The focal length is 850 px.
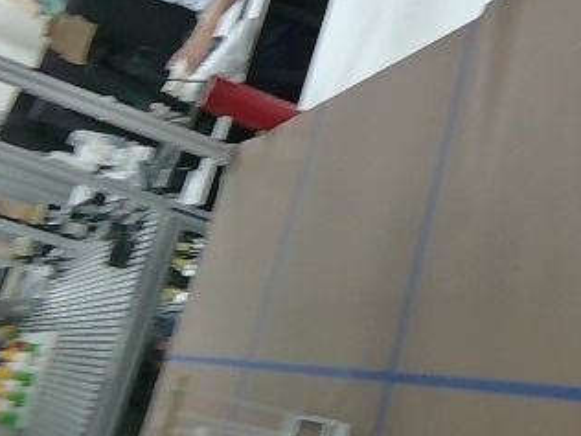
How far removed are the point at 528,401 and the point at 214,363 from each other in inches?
29.08

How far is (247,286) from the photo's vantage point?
4.263 feet

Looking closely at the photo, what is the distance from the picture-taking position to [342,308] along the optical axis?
38.80 inches

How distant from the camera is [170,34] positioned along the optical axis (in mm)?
2336

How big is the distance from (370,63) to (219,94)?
0.269 meters

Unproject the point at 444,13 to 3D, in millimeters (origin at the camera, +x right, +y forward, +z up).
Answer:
(230, 1246, 307)

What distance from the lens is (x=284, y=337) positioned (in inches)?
43.73

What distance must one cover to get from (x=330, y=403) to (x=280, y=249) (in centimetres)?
33.0

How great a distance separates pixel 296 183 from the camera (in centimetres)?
125.7

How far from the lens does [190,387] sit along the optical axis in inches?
54.27

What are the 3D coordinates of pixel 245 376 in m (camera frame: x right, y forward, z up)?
(-0.059, 1.186, -0.215)

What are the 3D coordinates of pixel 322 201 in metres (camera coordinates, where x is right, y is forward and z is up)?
(0.044, 1.142, 0.022)

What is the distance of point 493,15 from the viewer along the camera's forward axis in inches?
34.60

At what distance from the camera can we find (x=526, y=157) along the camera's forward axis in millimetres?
748

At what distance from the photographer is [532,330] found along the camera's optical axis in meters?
0.667
